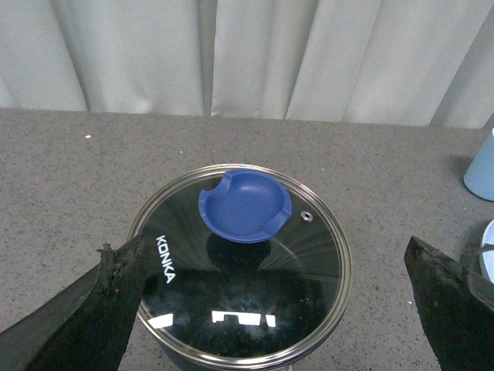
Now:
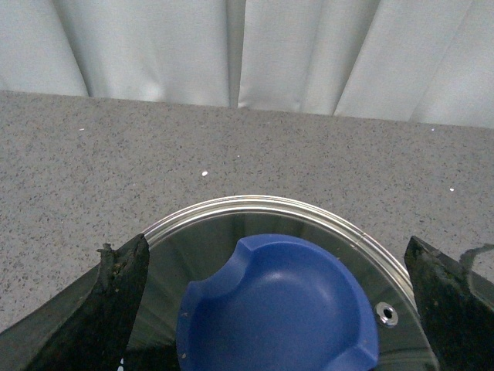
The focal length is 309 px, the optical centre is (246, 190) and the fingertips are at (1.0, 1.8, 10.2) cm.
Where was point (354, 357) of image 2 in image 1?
[281, 214]
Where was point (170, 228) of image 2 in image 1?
[173, 187]
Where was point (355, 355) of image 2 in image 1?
[281, 213]
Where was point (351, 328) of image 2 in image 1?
[280, 205]
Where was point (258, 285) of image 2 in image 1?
[236, 192]
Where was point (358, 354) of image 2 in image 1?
[282, 212]
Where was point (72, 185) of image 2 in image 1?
[88, 177]
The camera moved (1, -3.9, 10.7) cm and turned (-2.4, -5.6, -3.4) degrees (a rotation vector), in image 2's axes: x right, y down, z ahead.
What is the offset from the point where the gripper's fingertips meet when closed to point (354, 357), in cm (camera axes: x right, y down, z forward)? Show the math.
In image 1: (281, 214)
Lens distortion: small
Corrected for the turn = (281, 214) rotated by (2.4, 5.6, 3.4) degrees = (311, 204)
Disparity in y = 204 − 357 = -153 px
Pixels from centre = 204 − 190 = 14 px
Depth = (focal length × move down − pixels from centre × move ahead) ÷ disparity = (309 × (-3.9) − 14 × 10.7) ÷ (-153) = (-1205.1 − 149.8) ÷ (-153) = -1354.9 ÷ (-153) = 8.9 cm
Right of the camera = (x − centre x) × depth ÷ focal length = (354 − 246) × 8.9 ÷ 309 = 3.1 cm
Down from the camera = (y − centre y) × depth ÷ focal length = (357 − 190) × 8.9 ÷ 309 = 4.8 cm
From the fingertips = (right, down, depth) − fingertips = (3.1, 4.8, 8.9) − (1.0, 1.8, 10.2) = (2.1, 3.0, -1.3) cm
Is that point where the fingertips would close? no
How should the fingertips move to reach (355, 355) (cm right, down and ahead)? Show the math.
In image 1: (281, 213)
Lens distortion: small
Corrected for the turn = (281, 213) rotated by (2.4, 5.6, 3.4) degrees = (311, 203)
Disparity in y = 203 − 355 = -152 px
Pixels from centre = 203 − 190 = 13 px
Depth = (focal length × move down − pixels from centre × move ahead) ÷ disparity = (309 × (-3.9) − 13 × 10.7) ÷ (-152) = (-1205.1 − 139.1) ÷ (-152) = -1344.2 ÷ (-152) = 8.8 cm
Right of the camera = (x − centre x) × depth ÷ focal length = (355 − 246) × 8.8 ÷ 309 = 3.1 cm
Down from the camera = (y − centre y) × depth ÷ focal length = (355 − 190) × 8.8 ÷ 309 = 4.7 cm
From the fingertips = (right, down, depth) − fingertips = (3.1, 4.7, 8.8) − (1.0, 1.8, 10.2) = (2.1, 2.9, -1.4) cm
Is that point where the fingertips would close? no
